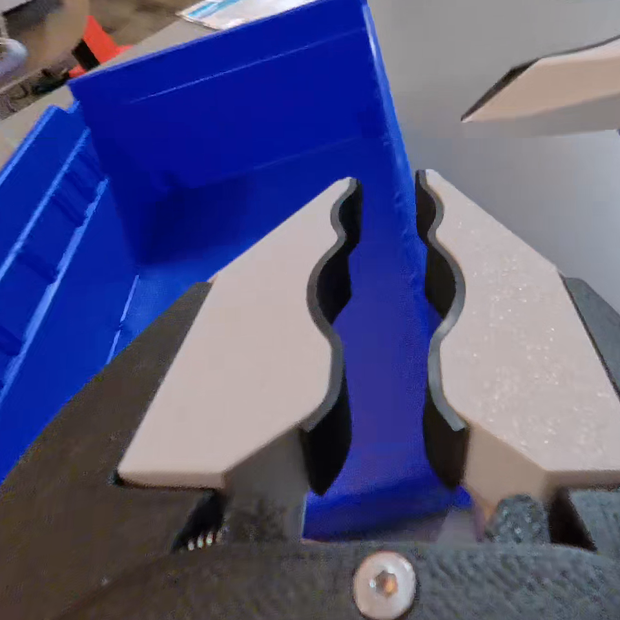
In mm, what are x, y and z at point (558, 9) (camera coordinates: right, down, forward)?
(221, -268, 397)

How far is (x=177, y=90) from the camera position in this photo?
360 millimetres

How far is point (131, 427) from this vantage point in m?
0.077

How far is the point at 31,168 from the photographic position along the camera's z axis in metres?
0.313

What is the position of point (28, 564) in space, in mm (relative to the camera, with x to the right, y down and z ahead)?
(-28, 26, 66)

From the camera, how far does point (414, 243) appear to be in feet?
0.553

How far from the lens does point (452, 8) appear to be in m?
0.469

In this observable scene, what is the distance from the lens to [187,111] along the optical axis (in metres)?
0.372

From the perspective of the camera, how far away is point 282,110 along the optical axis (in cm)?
37.0

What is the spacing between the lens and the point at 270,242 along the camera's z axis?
0.352 ft

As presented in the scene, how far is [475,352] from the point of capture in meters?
0.079
